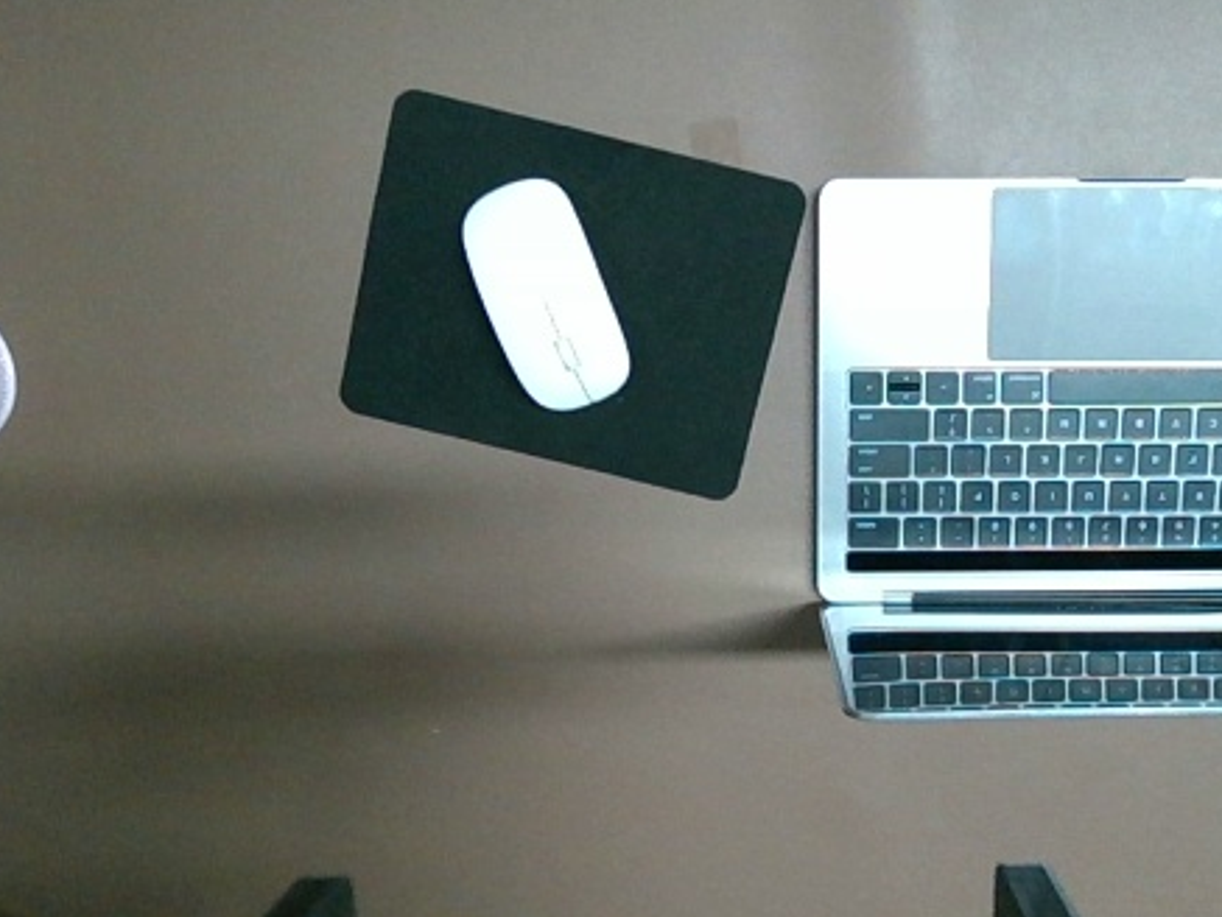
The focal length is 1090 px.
Input: What's the real length of the white mouse at pixel 532,264, longest dimension in millimetres?
Output: About 111 mm.
Input: Not the length, the width: how wide is the white mouse at pixel 532,264 in millimetres?
Output: I'd put it at 56 mm.
